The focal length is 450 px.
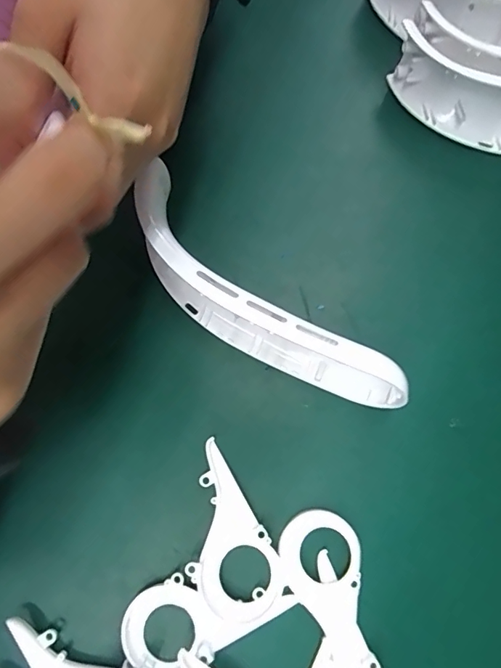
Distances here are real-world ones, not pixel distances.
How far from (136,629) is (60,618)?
0.043 metres

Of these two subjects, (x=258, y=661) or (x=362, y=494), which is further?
(x=362, y=494)

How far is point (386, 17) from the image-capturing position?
32.8 cm

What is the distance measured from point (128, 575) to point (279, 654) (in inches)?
3.57

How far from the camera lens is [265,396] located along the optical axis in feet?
0.910

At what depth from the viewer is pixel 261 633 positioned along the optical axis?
0.244 metres

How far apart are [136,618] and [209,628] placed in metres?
0.040

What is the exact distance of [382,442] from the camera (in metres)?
0.281

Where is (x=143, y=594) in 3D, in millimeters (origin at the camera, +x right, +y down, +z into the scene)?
(-58, 141, 246)

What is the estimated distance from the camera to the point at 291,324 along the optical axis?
23.6 cm

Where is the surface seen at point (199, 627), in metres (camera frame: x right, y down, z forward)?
(-0.028, 0.159, 0.245)

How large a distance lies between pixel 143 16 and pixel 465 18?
246 millimetres

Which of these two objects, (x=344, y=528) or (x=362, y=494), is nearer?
(x=344, y=528)

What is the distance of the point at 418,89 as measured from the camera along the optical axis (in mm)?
304

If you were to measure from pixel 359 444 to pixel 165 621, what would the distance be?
0.148 meters

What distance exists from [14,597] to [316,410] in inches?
7.86

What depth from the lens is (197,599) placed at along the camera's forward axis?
0.246 meters

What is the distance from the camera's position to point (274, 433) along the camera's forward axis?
0.274 meters

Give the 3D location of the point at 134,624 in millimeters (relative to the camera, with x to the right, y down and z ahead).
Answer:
(-62, 157, 245)

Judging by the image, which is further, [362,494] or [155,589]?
[362,494]

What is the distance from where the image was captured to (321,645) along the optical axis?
239 millimetres
